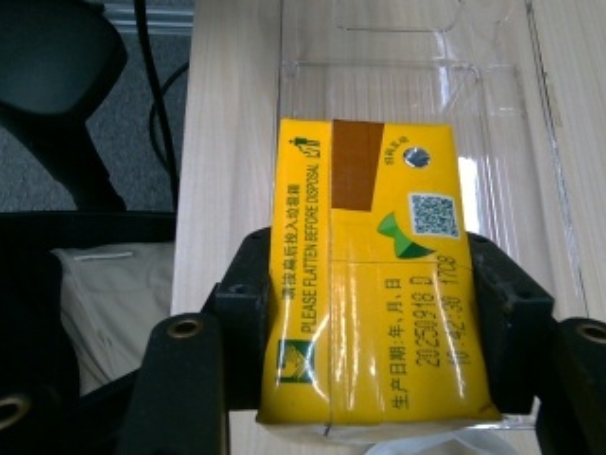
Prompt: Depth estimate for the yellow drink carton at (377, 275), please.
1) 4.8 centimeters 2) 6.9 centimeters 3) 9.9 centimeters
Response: 2) 6.9 centimeters

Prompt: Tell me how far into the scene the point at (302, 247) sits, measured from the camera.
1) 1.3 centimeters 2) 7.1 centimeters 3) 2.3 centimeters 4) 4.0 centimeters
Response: 2) 7.1 centimeters

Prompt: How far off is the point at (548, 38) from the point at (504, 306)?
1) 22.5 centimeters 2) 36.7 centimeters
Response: 2) 36.7 centimeters

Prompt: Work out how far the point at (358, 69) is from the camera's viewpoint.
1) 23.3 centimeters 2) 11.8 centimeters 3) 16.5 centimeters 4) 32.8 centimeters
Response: 4) 32.8 centimeters

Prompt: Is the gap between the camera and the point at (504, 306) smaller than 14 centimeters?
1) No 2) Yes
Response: 2) Yes

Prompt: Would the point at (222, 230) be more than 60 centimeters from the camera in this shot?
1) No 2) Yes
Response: 1) No

